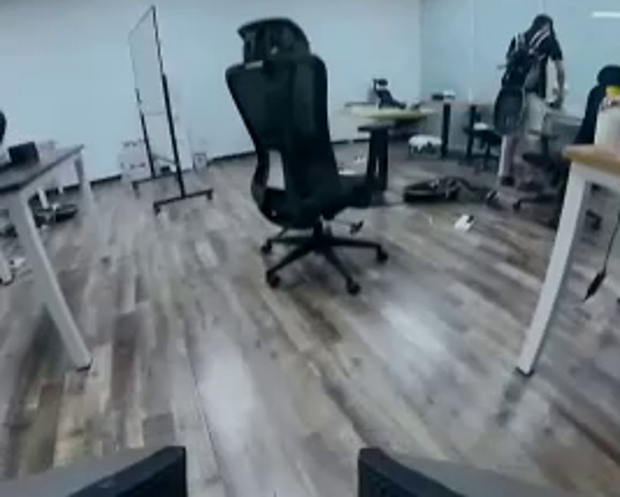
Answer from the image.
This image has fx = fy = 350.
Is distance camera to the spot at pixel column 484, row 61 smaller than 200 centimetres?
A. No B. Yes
A
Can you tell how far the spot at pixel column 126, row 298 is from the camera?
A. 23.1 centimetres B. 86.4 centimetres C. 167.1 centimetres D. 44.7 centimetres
C
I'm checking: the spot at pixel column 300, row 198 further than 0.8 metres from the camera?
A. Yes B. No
A
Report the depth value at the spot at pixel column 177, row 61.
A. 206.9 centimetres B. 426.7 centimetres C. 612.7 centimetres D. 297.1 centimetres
B
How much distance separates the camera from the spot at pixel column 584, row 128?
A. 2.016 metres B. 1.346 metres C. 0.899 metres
A
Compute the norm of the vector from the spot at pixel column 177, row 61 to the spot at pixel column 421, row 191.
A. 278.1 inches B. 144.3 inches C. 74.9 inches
B
